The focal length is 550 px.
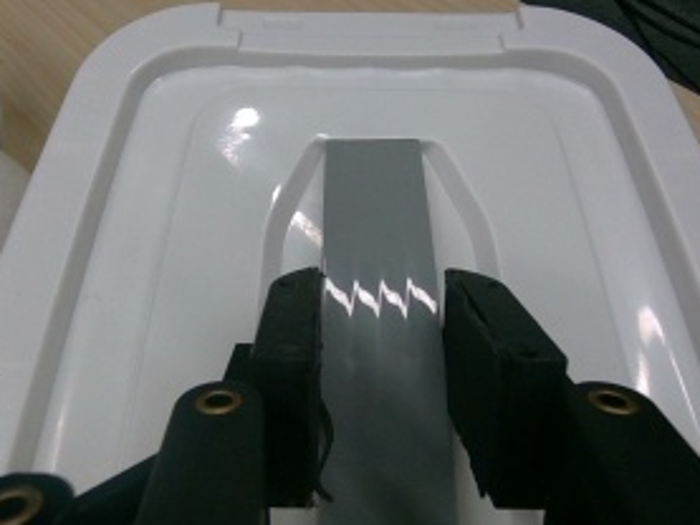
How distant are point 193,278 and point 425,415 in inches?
2.77

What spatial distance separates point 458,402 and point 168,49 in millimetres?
146

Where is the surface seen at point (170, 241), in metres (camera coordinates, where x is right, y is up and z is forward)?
(-0.048, 0.006, 0.145)

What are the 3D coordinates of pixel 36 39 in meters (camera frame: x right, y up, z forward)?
(-0.210, 0.150, 0.364)

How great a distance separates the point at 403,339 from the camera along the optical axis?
4.16 inches

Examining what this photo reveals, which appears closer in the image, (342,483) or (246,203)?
(342,483)

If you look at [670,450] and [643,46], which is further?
[643,46]

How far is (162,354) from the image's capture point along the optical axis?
12.2cm

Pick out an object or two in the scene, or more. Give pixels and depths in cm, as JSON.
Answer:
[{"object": "raised grey handle strip", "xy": [375, 213], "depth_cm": 13.1}]

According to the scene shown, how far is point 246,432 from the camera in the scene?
6.3cm

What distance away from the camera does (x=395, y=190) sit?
13.6 centimetres

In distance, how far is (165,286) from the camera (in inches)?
5.32

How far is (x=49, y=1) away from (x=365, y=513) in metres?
0.433

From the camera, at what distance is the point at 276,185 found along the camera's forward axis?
6.24 inches

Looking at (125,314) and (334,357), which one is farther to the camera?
(125,314)

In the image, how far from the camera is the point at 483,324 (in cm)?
8.5

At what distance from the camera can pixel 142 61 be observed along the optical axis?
17.3 centimetres

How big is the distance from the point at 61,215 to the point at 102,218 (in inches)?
0.41
